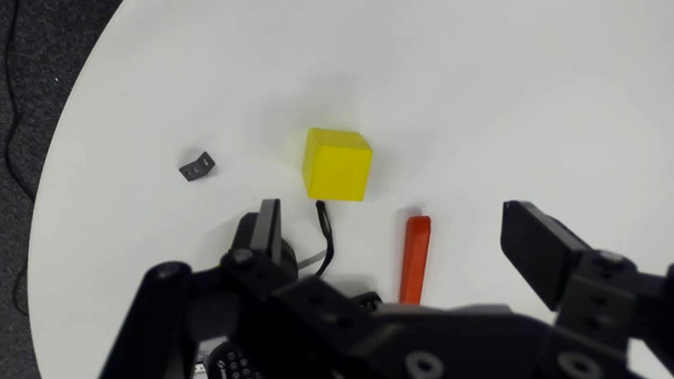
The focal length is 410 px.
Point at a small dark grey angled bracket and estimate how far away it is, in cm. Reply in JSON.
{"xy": [197, 168], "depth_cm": 36.7}
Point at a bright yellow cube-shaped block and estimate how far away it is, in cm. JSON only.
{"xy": [337, 150], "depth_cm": 33.6}
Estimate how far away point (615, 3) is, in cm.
37.2
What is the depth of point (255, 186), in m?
0.393
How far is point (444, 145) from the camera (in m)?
0.402
